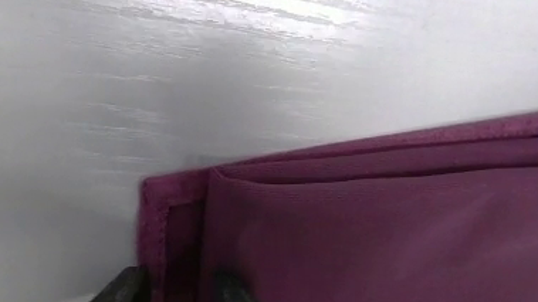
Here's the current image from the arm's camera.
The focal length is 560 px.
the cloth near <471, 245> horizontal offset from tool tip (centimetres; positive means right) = 10.0
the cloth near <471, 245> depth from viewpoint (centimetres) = 19.1
